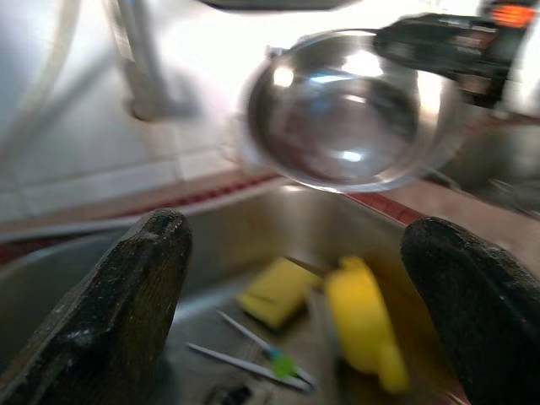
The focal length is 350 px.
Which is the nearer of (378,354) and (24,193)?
(378,354)

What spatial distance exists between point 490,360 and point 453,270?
19 mm

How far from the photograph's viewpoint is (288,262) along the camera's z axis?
487mm

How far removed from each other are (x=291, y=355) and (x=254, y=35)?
0.421 metres

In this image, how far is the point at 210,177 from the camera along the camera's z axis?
0.492 meters

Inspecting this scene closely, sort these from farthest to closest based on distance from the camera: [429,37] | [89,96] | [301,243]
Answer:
[301,243] > [89,96] > [429,37]

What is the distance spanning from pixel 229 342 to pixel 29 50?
39.9cm

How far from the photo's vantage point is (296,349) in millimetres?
398

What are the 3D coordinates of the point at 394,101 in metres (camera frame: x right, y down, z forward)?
(0.090, -0.073, 0.251)

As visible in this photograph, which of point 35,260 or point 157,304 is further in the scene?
point 35,260

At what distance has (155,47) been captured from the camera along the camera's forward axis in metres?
0.423

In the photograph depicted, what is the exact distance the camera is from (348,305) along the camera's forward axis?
32.1cm

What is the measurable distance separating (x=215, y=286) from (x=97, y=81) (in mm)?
298

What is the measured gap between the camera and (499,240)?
272mm

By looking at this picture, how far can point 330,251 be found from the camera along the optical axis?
462 mm

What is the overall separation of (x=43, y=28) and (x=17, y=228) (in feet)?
0.735

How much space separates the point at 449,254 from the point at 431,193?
320mm

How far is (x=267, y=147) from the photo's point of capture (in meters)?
0.240

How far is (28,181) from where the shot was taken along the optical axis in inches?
16.09

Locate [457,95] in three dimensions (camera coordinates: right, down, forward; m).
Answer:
(0.120, -0.068, 0.218)

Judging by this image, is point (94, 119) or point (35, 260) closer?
point (35, 260)

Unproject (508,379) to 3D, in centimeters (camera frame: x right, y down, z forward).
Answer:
(4.3, 3.3, 6.2)

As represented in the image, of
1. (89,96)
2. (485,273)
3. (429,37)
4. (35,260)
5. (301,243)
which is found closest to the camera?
(485,273)
